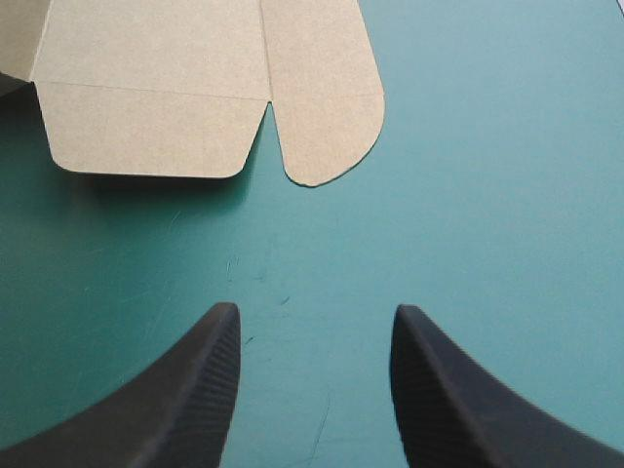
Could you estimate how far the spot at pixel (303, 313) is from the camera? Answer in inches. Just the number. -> 12.2
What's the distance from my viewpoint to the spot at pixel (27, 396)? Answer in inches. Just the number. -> 10.9
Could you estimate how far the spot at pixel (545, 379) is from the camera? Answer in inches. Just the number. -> 11.5
